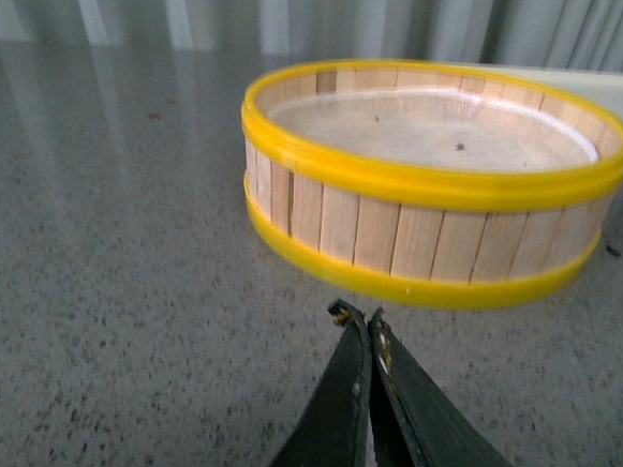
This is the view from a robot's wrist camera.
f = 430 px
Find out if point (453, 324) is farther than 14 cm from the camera yep
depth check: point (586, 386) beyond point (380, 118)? nope
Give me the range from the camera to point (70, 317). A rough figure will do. 19 cm
